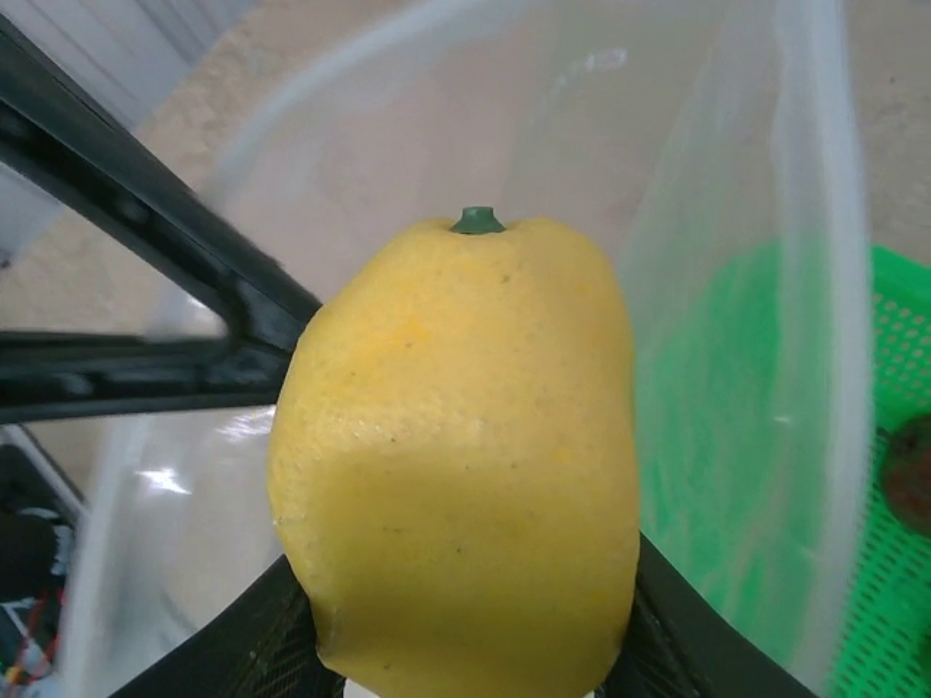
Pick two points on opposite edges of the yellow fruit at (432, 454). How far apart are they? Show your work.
Real span ≈ 4.8 cm
Opposite edges: (269, 454), (634, 454)
Apparent span = 634 - 269 = 365 px
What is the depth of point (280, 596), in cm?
7.1
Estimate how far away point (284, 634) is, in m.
0.066
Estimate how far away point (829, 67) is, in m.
0.435
